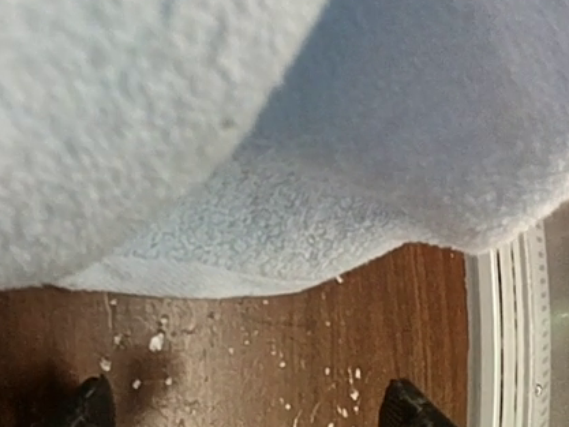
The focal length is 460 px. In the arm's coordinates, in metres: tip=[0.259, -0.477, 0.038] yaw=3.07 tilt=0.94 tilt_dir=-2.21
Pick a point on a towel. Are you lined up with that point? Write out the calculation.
Towel: pixel (182, 62)
Spot straight below the gripper: (185, 388)
Error right in the image ≈ -0.044 m
Error up in the image ≈ 0.046 m
Image right, in the arm's axes = (cos(yaw), sin(yaw)) = (cos(3.07), sin(3.07)) = (-0.997, 0.072)
Image up, in the arm's axes = (-sin(yaw), cos(yaw)) = (-0.072, -0.997)
Move = error right · image right + error up · image up = -0.044 · (-0.997, 0.072) + 0.046 · (-0.072, -0.997) = (0.041, -0.049) m
Target = tip + move = (0.259, -0.477) + (0.041, -0.049) = (0.300, -0.526) m
Length of the move = √(0.041² + (-0.049)²) = 0.064 m
Lined up (within 0.02 m)? 0.064 ≥ 0.02, so no
